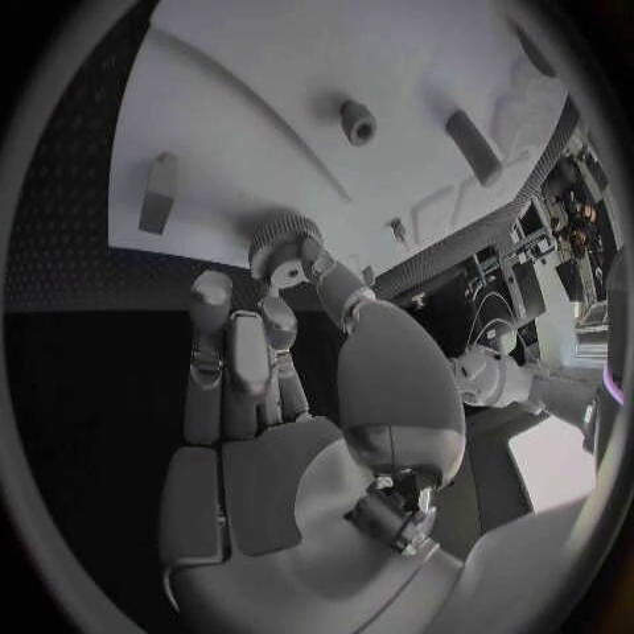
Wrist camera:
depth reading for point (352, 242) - 20 cm
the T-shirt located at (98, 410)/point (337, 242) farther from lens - Not visible
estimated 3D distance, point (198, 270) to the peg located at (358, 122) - 17 cm
